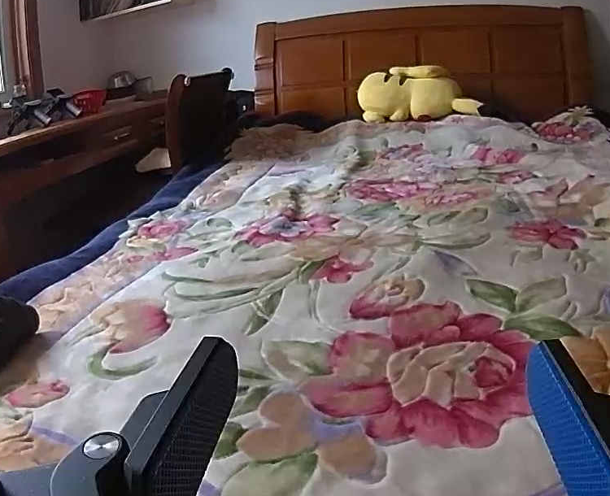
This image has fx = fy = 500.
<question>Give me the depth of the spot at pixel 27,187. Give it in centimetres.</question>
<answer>about 137.7 centimetres</answer>
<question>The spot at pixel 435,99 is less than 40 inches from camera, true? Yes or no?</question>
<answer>no</answer>
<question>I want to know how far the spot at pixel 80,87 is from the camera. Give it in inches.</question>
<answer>about 81.7 inches</answer>
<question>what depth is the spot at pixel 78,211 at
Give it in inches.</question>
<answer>about 66.0 inches</answer>
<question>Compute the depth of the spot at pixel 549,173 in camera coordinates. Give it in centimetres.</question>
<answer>about 105.9 centimetres</answer>
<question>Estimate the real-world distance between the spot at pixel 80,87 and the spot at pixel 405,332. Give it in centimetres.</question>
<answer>about 207.3 centimetres</answer>
